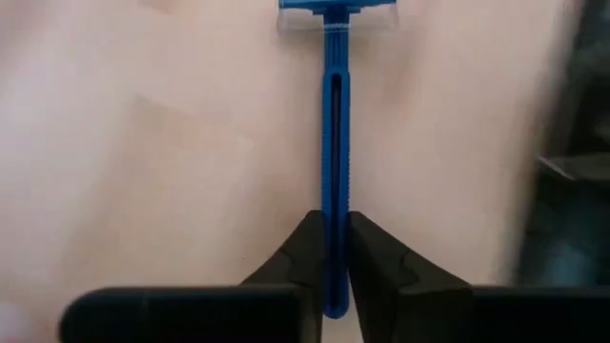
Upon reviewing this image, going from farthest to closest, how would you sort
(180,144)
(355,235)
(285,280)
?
(180,144) > (355,235) > (285,280)

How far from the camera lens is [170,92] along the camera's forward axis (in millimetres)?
108

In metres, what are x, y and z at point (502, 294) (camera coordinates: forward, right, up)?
(0.035, 0.022, -0.014)

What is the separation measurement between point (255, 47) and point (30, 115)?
8.0 cm

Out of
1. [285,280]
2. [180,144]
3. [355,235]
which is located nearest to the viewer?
[285,280]

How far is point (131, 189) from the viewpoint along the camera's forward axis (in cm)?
10.3

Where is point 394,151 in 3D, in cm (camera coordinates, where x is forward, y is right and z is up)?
(11.2, 3.1, 0.9)

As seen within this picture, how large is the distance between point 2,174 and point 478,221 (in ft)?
0.537

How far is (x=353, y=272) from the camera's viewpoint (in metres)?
0.089

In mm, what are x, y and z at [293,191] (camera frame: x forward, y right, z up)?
(108, -5, -6)

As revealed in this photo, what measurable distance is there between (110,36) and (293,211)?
0.294ft

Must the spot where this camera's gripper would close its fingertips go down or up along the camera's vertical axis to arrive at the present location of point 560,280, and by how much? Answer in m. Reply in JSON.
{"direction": "down", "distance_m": 0.019}

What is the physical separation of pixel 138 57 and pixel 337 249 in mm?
96

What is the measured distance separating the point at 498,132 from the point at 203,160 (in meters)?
0.110

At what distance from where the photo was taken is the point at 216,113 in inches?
4.26

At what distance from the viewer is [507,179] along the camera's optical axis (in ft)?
0.376

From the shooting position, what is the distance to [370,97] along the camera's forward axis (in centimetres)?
11.4

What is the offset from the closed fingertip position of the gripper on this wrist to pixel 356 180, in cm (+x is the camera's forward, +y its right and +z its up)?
(0.0, 0.7, 1.7)

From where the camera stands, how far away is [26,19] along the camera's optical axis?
0.107 meters

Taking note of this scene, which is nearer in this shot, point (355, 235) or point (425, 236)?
point (355, 235)

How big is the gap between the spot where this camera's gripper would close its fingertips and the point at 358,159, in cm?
2.6

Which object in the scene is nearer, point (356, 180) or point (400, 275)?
point (400, 275)

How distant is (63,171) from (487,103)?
15.3cm

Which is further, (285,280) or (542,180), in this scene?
(542,180)

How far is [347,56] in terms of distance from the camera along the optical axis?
0.108m

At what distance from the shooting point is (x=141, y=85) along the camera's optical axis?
10.7cm

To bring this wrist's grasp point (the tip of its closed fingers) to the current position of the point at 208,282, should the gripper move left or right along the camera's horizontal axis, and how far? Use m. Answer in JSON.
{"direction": "left", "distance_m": 0.043}
